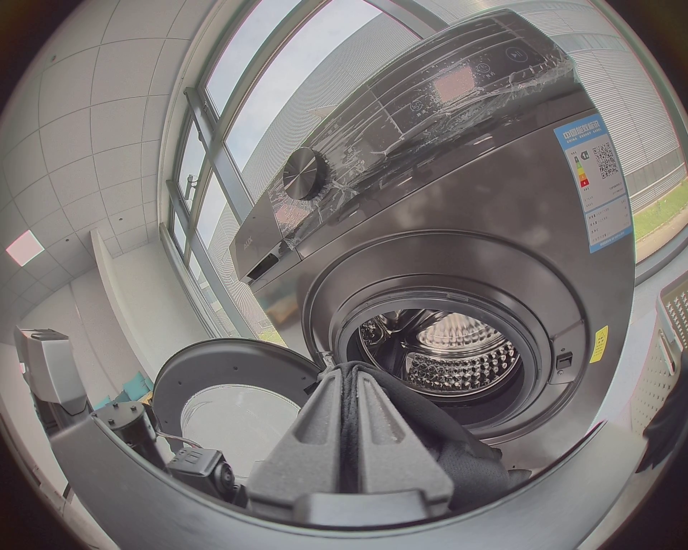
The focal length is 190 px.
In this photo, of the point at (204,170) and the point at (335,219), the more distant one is the point at (204,170).
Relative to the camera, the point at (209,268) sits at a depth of two hundred eleven centimetres.
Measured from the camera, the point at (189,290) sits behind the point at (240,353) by two hundred twenty-nine centimetres.
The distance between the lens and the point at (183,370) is twenty-six centimetres.
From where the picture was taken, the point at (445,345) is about fifty-two centimetres away.
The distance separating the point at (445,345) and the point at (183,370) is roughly sixty-seven centimetres.
